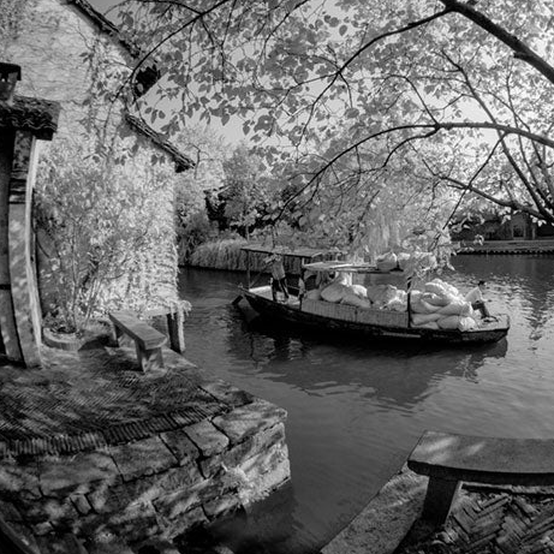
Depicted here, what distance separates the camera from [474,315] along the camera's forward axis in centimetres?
1469

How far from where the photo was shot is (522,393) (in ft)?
39.1

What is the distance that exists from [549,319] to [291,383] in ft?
37.5

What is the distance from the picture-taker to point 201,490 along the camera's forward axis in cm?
605

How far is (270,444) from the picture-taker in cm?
685

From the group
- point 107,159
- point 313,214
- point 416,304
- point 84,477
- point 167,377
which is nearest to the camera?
point 313,214

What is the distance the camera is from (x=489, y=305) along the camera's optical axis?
19.2 m

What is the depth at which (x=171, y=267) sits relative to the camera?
12.4 m

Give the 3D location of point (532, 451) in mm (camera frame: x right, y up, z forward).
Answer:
(2252, -1531, 3850)

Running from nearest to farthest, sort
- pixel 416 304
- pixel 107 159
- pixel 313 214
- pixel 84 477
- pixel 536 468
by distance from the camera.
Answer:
pixel 536 468
pixel 313 214
pixel 84 477
pixel 107 159
pixel 416 304

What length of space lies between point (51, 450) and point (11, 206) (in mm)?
4477

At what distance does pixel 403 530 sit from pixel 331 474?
4.14 metres

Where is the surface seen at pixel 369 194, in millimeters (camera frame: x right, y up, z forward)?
(994, 892, 4648)

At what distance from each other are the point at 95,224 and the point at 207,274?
20.2m

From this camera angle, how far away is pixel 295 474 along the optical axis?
8.35 metres

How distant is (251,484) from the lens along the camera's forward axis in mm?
6690

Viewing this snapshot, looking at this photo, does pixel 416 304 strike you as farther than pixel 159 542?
Yes

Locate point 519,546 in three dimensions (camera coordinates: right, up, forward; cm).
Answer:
(203, -223, 376)

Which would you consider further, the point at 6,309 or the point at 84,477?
the point at 6,309

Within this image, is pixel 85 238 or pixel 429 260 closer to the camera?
pixel 429 260

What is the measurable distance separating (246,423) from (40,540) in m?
2.45

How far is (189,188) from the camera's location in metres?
26.3

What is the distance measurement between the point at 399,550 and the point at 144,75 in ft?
16.4
